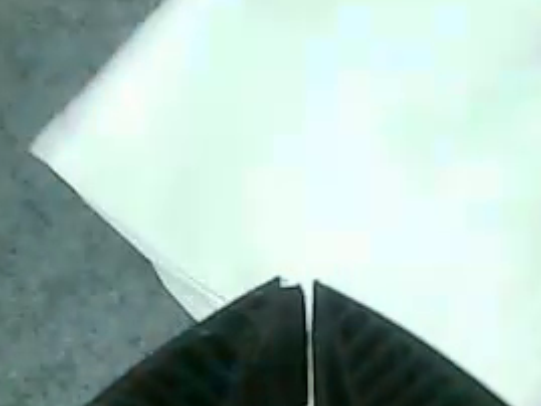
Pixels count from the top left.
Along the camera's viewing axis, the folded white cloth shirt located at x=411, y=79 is 25.7 cm out.
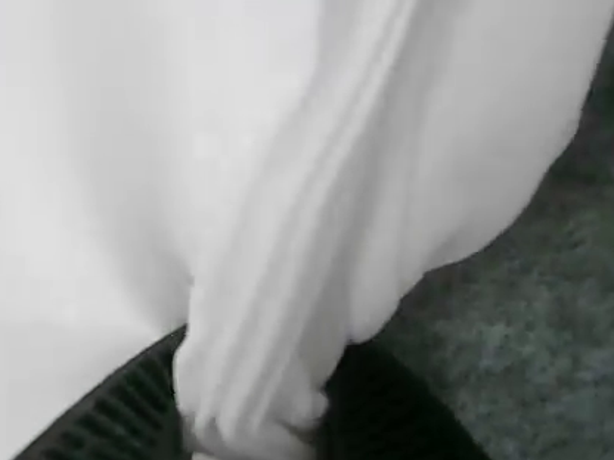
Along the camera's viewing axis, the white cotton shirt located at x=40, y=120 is 10.3 cm out.
